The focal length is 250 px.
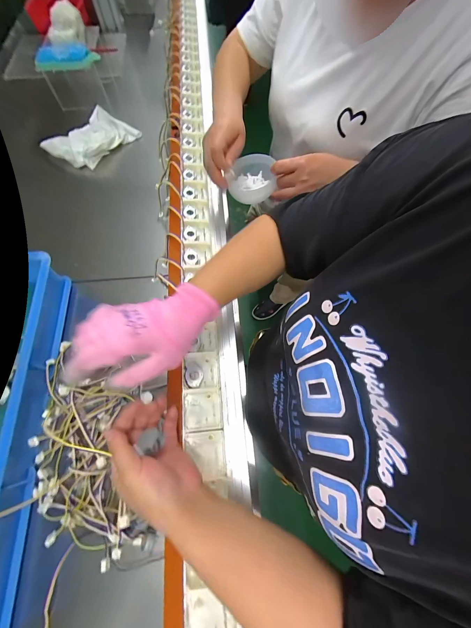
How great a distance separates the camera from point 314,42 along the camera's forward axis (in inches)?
16.11

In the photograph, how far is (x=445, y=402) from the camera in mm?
158

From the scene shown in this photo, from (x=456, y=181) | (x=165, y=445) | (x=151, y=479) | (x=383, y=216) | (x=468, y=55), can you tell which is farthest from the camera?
(x=468, y=55)

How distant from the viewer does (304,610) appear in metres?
0.202

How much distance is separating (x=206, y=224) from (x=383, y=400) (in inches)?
15.63

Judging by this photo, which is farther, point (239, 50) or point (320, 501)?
point (239, 50)

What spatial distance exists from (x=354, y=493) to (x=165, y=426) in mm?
198

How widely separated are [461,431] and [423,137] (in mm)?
208

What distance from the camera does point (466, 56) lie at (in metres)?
0.320

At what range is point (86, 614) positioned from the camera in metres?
0.482

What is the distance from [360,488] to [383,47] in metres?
0.546

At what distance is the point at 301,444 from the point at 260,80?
69.7cm

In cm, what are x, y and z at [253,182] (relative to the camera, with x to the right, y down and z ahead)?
(3.4, -25.2, 47.4)

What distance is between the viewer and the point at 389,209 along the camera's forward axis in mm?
191

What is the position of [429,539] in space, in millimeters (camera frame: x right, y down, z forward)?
(112, 130, 143)

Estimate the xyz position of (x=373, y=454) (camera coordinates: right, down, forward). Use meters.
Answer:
(0.101, 0.103, 0.182)

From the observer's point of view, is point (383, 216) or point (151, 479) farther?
point (151, 479)

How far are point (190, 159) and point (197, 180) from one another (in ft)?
0.243

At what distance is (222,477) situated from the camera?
11.98 inches

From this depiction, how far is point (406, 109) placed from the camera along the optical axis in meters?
0.378

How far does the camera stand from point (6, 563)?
37.3cm

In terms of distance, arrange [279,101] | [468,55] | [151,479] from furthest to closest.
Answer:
[279,101], [468,55], [151,479]

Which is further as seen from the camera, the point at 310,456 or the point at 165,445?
the point at 165,445
